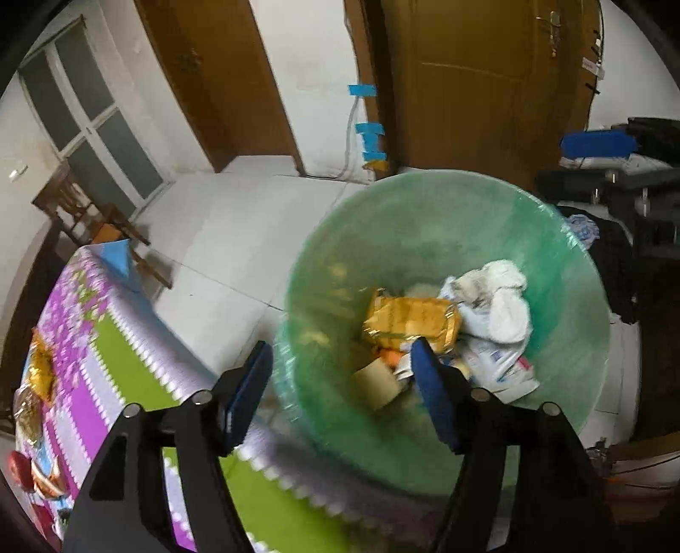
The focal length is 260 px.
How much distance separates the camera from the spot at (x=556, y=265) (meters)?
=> About 0.177m.
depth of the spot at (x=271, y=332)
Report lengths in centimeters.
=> I'd estimate 100.0cm.
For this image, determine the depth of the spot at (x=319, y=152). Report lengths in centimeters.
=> Its depth is about 131.1cm.
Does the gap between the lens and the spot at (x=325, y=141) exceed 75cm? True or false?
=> true
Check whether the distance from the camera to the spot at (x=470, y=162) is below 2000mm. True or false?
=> true
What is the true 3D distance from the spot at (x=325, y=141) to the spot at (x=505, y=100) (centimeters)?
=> Just about 94.4cm.
